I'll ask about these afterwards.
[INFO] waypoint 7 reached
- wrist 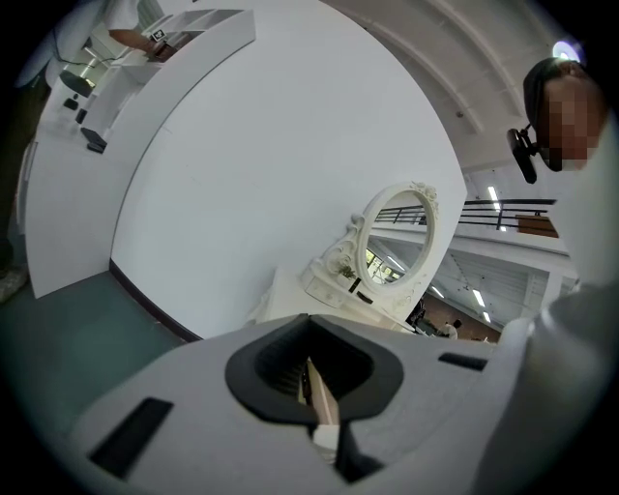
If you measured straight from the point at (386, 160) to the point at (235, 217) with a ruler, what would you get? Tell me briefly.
From the point at (386, 160) to the point at (235, 217) it is 82.3 centimeters.
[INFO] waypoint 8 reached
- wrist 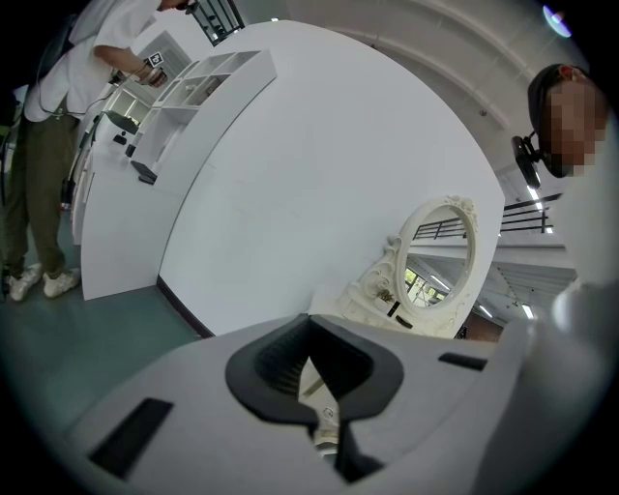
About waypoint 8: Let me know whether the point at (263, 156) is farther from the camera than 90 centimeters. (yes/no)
No.
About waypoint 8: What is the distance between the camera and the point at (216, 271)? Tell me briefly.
From the lens, the point at (216, 271) is about 73.9 centimeters away.
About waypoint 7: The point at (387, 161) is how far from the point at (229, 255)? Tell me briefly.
The distance from the point at (229, 255) to the point at (387, 161) is 94.1 centimeters.
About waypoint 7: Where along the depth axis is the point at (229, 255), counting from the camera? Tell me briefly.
The z-distance from the camera to the point at (229, 255) is 62.6 centimeters.
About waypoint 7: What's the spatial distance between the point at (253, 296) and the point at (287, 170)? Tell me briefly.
The straight-line distance between the point at (253, 296) and the point at (287, 170) is 62.1 centimeters.
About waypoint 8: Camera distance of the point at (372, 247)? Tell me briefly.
The distance between the lens and the point at (372, 247) is 65.9 centimeters.
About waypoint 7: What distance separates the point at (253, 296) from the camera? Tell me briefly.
The distance between the lens and the point at (253, 296) is 67.1 centimeters.
